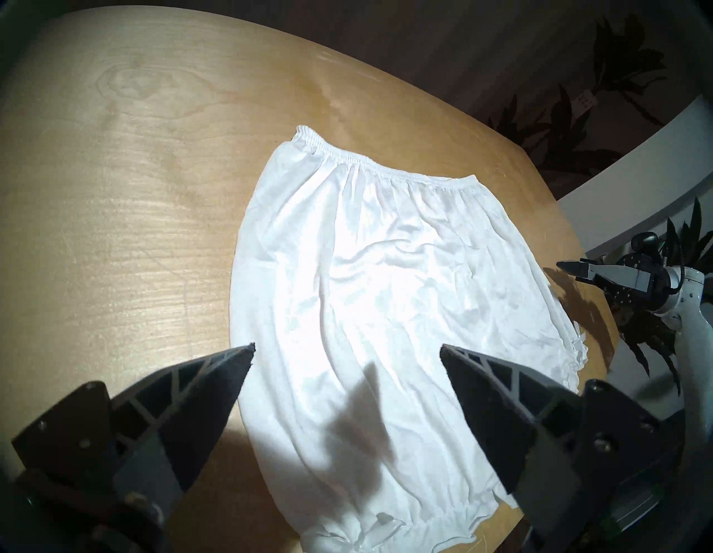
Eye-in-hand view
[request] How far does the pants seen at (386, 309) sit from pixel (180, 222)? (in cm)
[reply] About 14.6 cm.
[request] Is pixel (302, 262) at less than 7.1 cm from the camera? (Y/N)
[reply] N
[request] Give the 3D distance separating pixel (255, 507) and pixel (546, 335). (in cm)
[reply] Around 35.0 cm.
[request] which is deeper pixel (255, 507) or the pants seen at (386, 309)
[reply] That would be the pants seen at (386, 309).
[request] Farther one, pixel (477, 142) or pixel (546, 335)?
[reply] That's pixel (477, 142).
